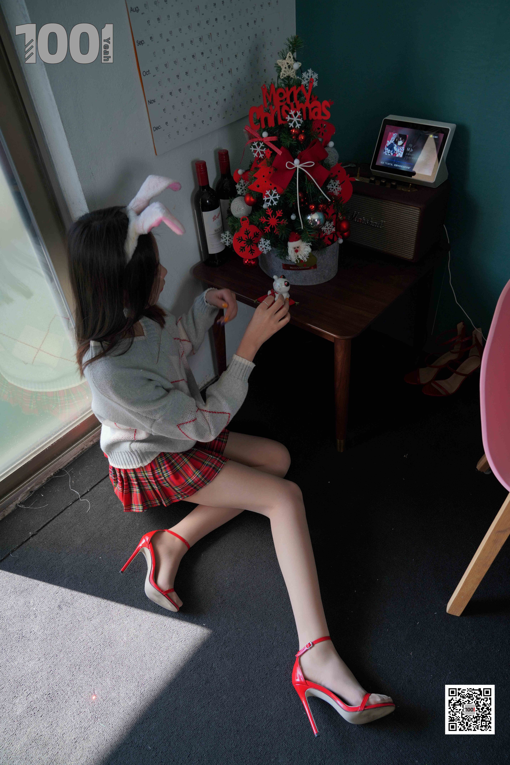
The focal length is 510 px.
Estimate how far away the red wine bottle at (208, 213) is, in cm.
151.1
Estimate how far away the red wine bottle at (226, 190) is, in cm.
156.6
